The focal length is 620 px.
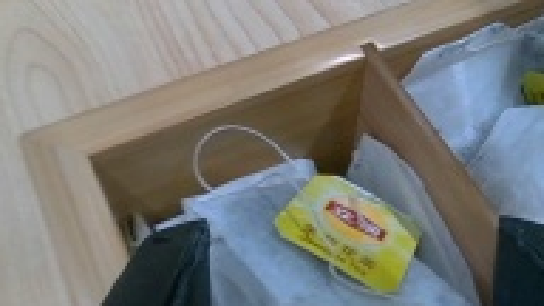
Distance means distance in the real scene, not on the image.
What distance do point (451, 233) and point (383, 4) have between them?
15.6 centimetres

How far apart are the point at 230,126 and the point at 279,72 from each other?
0.054 ft

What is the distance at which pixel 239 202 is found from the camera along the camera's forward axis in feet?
0.448

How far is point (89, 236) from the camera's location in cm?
12.0

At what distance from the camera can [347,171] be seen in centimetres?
16.6

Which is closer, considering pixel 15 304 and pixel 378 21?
pixel 378 21

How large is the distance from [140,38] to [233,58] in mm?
39

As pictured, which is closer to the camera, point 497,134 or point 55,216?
point 55,216

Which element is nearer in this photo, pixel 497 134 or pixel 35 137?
pixel 35 137

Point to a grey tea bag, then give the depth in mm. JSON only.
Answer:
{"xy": [296, 293], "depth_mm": 113}

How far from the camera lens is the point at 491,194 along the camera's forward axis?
14.0 centimetres

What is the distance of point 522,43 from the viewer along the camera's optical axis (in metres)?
0.161

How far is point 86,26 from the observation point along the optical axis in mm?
260

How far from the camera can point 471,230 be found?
0.126m

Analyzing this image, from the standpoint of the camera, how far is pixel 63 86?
24.1 cm

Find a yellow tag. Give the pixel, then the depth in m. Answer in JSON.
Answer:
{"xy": [347, 230], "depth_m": 0.128}

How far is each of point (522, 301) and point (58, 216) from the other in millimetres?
87

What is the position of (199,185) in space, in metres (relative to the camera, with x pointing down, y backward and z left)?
(0.008, -0.151, 0.017)

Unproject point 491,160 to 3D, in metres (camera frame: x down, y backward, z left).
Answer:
(0.002, -0.151, -0.054)
